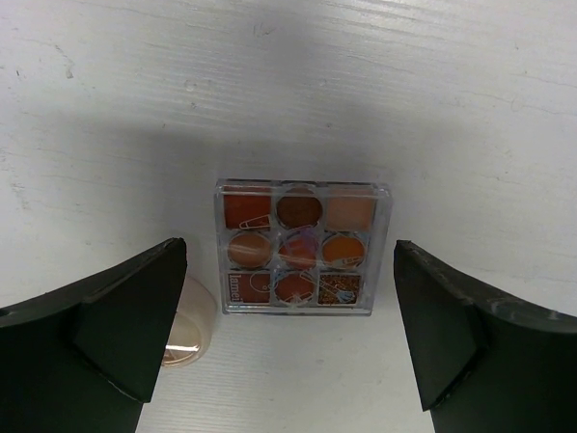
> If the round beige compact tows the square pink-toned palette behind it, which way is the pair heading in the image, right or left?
left
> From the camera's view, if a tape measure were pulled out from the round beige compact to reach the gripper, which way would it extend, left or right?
right
